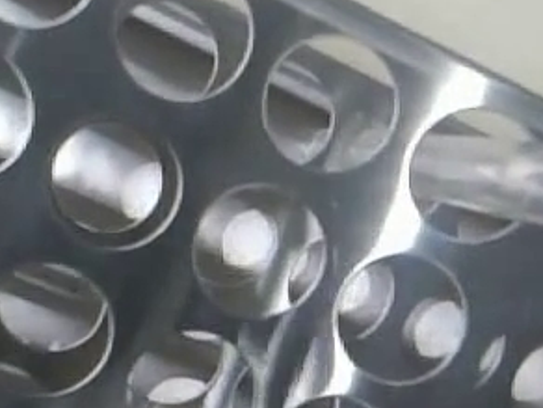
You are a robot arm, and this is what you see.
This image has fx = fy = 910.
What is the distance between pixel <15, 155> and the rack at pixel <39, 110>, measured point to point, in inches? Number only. 0.3
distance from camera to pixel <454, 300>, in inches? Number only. 6.3
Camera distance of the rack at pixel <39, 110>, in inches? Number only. 5.6
